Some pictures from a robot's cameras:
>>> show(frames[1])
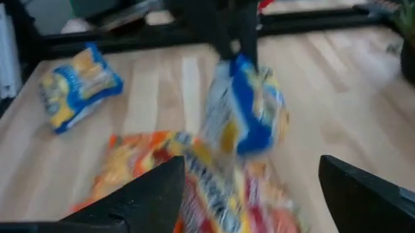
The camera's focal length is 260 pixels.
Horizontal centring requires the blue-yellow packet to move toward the right.
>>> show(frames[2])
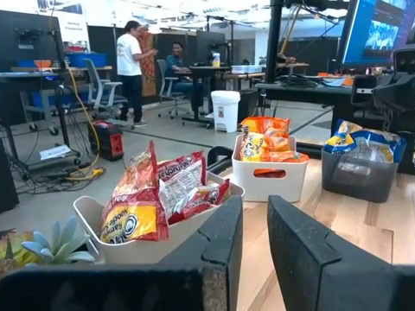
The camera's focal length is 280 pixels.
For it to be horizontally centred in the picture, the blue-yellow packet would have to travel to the left.
